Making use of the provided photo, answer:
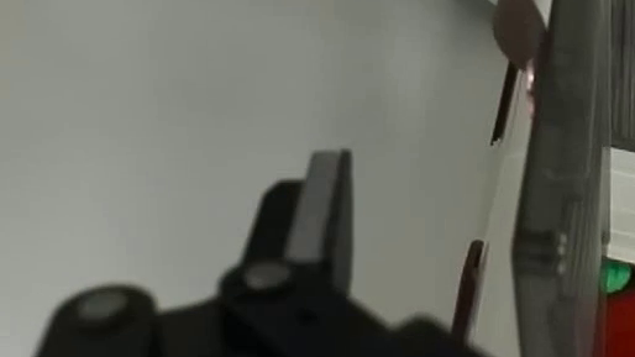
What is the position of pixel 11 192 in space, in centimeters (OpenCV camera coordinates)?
(-27.1, 1.0, 85.9)

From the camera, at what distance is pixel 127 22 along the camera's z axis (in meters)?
1.075

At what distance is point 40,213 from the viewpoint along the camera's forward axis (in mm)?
841

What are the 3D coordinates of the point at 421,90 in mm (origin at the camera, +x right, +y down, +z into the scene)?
(116, -97, 996)

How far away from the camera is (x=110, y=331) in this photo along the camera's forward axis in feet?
0.357

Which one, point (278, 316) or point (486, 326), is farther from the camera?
point (486, 326)

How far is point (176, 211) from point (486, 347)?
49.9cm

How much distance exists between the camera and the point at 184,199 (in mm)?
859

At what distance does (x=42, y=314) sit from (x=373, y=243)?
276mm

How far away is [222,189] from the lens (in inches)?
34.20

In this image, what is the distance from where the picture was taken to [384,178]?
88.8 cm

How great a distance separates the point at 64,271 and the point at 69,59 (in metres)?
0.311

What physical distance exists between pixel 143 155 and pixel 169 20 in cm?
24.5

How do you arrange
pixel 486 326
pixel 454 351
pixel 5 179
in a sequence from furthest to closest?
pixel 5 179 > pixel 486 326 > pixel 454 351

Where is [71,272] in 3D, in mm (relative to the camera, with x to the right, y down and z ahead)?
(-200, 75, 790)

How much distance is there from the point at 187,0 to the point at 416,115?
0.342m

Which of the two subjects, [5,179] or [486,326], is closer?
[486,326]

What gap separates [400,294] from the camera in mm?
783

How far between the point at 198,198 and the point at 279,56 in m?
0.244

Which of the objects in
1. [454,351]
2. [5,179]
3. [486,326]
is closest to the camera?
[454,351]

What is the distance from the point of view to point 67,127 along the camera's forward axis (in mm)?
930

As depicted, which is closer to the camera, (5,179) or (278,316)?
(278,316)

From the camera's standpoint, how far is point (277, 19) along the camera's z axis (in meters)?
1.092
